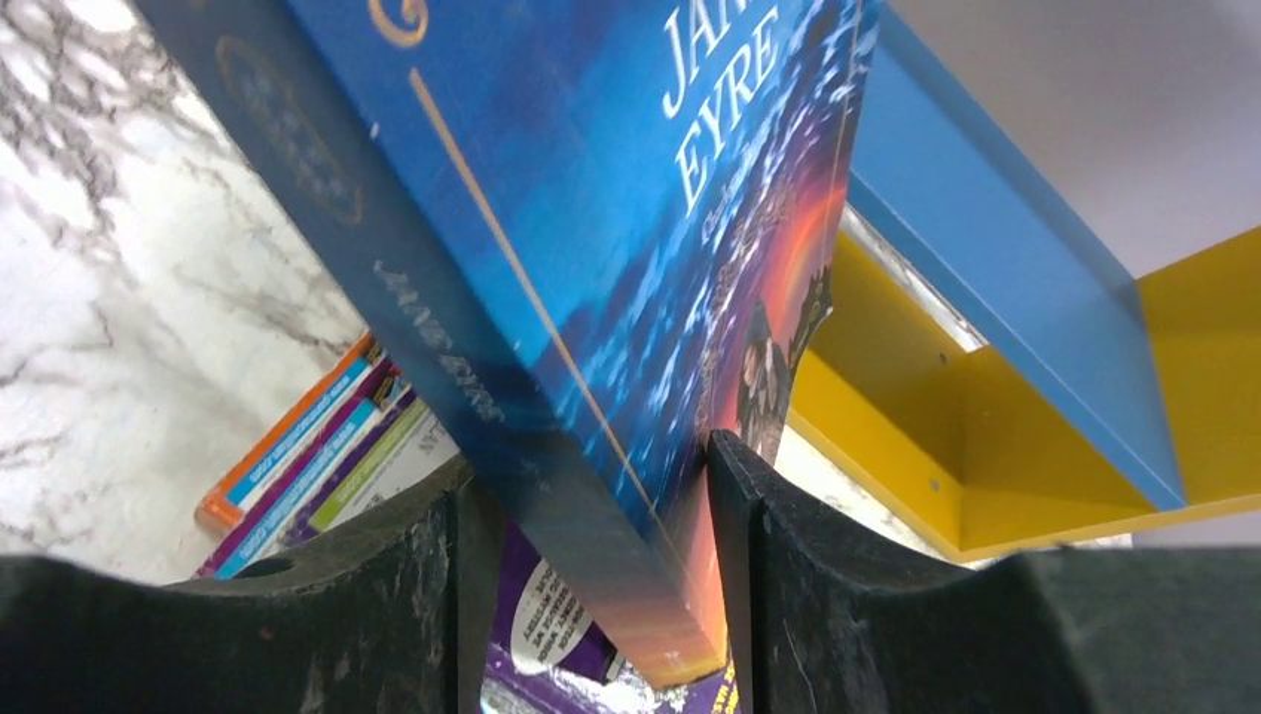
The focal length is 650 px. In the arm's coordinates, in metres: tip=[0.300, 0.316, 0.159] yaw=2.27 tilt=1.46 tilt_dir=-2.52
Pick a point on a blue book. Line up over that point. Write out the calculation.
Blue book: at (553, 167)
Spot straight below the gripper: (605, 440)
Offset right in the picture ~ -0.047 m
Offset up in the picture ~ -0.003 m
Picture right, in the arm's axes = (cos(yaw), sin(yaw)) = (cos(2.27), sin(2.27)) = (-0.644, 0.765)
Picture up, in the arm's axes = (-sin(yaw), cos(yaw)) = (-0.765, -0.644)
Move = offset right * picture right + offset up * picture up = -0.047 * (-0.644, 0.765) + (-0.003) * (-0.765, -0.644) = (0.033, -0.034) m
Goal = tip + move = (0.300, 0.316) + (0.033, -0.034) = (0.333, 0.282) m
Distance to move = sqrt(0.033**2 + (-0.034)**2) = 0.047 m
Lined up to begin with (within 0.02 m)? 0.047 >= 0.02, so no
